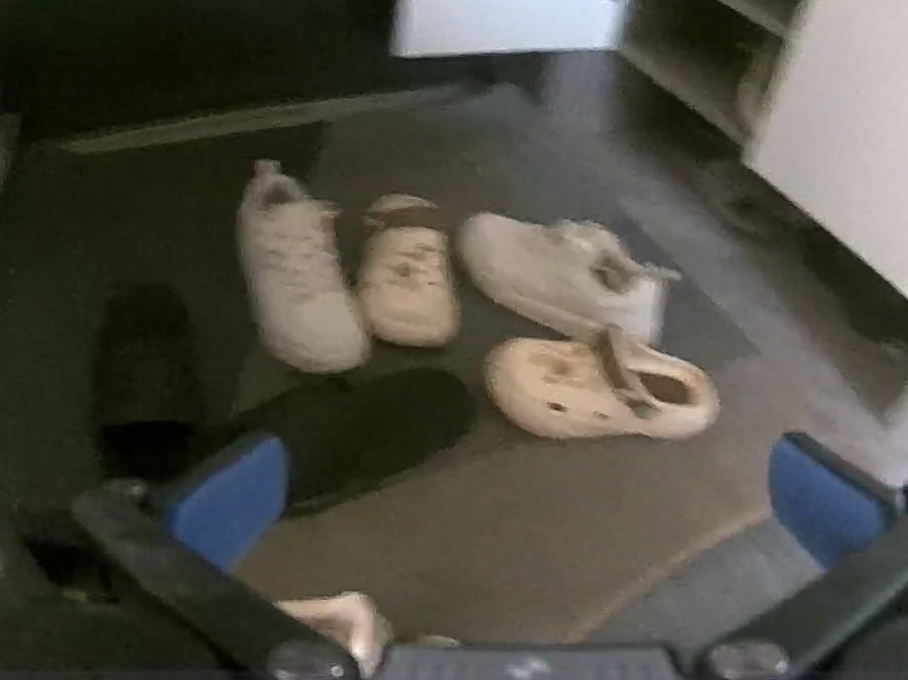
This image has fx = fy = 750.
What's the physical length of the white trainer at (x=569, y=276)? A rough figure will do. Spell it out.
twenty-seven centimetres
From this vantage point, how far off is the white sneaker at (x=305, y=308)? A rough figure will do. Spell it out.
seventy-nine centimetres
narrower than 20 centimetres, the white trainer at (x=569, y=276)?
yes
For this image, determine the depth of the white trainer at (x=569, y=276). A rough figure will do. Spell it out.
eighty-nine centimetres
